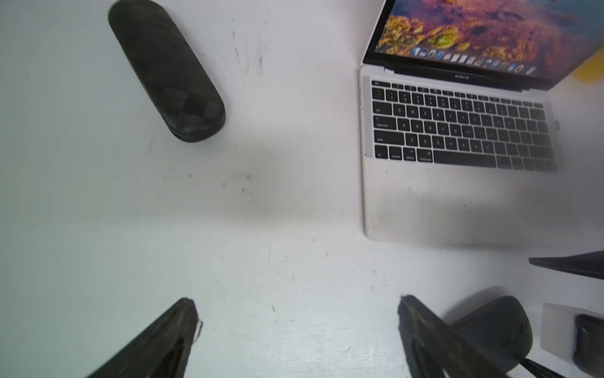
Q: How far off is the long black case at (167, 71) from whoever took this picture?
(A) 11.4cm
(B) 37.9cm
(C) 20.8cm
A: (C)
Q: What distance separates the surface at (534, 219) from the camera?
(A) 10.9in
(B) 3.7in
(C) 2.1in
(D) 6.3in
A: (A)
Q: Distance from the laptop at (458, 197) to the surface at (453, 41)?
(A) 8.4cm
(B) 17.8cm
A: (B)
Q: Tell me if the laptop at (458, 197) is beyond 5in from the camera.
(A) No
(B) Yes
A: (B)
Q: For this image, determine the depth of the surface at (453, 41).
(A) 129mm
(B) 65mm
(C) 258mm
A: (C)
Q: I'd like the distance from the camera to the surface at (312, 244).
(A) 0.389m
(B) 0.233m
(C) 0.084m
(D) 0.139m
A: (B)
